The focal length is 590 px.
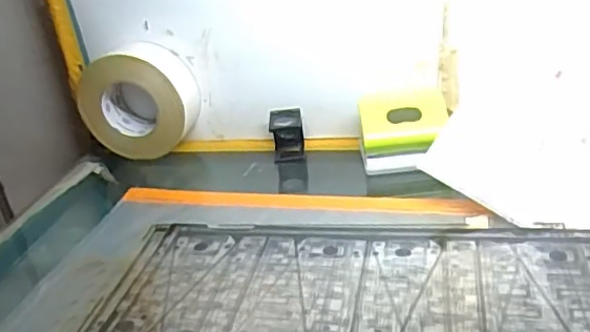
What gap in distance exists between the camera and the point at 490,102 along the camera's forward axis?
62.7cm

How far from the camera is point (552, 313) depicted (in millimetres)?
439

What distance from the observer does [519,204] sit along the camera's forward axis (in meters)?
0.546

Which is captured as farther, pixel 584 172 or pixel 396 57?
pixel 396 57

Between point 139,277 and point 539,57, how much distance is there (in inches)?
19.80

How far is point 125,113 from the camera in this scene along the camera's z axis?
79.2cm

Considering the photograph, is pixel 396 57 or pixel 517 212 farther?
pixel 396 57

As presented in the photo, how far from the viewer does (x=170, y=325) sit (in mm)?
481

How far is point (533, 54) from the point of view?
26.70 inches

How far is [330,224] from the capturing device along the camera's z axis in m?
0.586

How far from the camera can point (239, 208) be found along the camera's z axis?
63.6 cm

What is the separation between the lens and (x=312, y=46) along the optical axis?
73.5 cm

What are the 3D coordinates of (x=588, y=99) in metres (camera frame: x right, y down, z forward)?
(0.321, -0.073, 0.639)

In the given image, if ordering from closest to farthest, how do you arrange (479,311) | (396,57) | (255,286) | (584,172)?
(479,311)
(255,286)
(584,172)
(396,57)

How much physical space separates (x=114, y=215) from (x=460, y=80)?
432 millimetres

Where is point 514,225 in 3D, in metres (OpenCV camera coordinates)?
(0.204, 0.055, 0.542)

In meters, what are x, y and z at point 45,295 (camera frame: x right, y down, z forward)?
(-0.226, 0.117, 0.530)

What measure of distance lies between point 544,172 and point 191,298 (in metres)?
0.354

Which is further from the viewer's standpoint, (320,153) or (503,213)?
(320,153)

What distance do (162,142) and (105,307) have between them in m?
0.290

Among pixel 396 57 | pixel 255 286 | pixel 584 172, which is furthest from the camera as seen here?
pixel 396 57

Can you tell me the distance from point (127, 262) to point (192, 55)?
299mm

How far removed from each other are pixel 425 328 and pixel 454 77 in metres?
0.355
